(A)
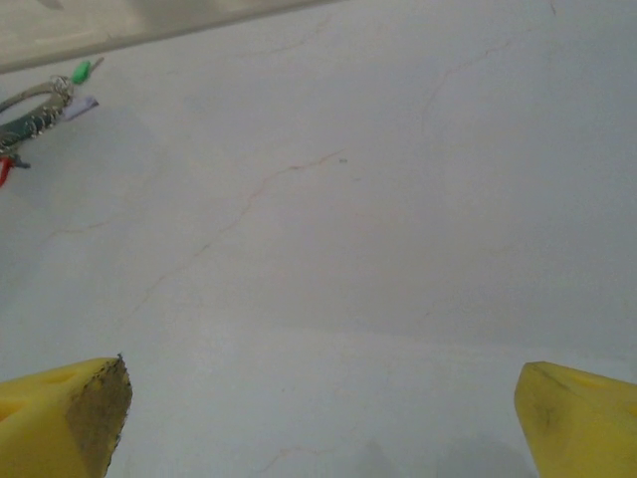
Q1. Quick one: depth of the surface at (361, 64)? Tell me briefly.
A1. Roughly 14.5 inches.

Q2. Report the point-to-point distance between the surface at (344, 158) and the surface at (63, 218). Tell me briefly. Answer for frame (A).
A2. Estimated: 11.6 inches.

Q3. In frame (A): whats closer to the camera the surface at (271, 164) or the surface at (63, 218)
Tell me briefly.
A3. Going with the surface at (271, 164).

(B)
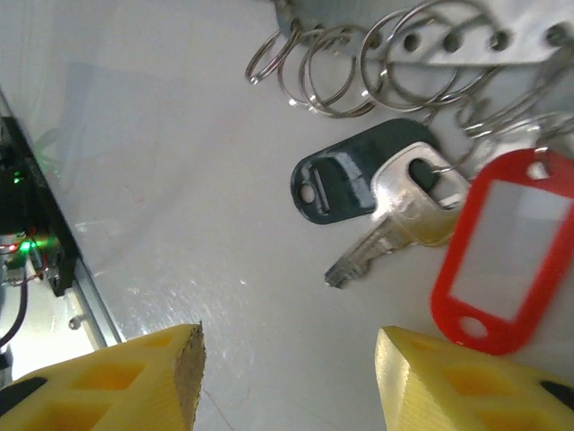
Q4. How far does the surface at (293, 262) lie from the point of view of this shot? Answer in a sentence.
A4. I'd say 4.9 inches.

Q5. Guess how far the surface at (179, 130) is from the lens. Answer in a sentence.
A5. The camera is 6.3 inches from the surface at (179, 130).

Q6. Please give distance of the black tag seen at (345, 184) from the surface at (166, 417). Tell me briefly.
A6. Close to 2.8 inches.

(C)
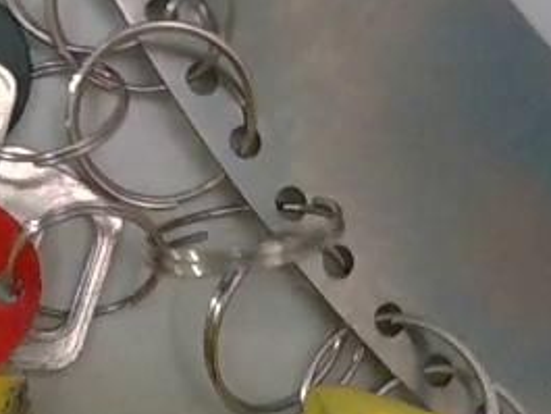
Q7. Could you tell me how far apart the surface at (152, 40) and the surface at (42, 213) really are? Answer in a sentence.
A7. It's about 1.0 inches.

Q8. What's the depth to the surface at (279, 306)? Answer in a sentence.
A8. I'd say 4.2 inches.

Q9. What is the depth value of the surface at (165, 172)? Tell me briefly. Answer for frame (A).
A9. 15.0 inches.

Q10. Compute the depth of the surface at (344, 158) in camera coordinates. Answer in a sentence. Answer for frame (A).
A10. I'd estimate 12.5 inches.

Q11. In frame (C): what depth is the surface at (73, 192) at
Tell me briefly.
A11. Roughly 3.8 inches.

